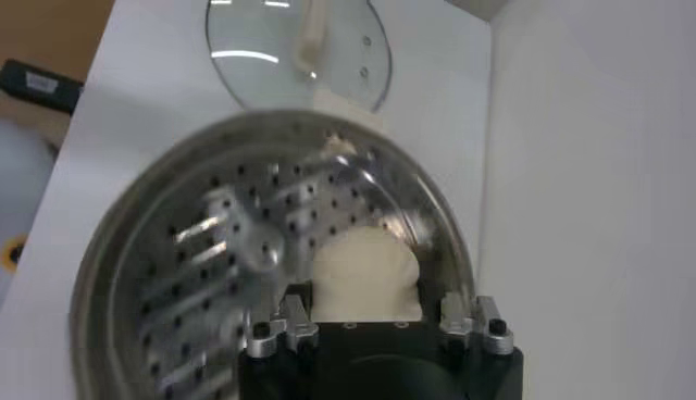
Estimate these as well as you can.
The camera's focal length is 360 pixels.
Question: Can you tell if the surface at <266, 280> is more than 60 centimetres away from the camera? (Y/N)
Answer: N

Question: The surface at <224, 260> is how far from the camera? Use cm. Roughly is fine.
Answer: 31 centimetres

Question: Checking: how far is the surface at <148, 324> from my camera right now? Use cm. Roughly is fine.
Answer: 28 centimetres

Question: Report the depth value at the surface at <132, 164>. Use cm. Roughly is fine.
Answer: 44 centimetres

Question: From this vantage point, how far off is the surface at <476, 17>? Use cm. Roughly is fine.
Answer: 69 centimetres

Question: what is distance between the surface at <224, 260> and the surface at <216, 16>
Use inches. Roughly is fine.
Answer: 15 inches

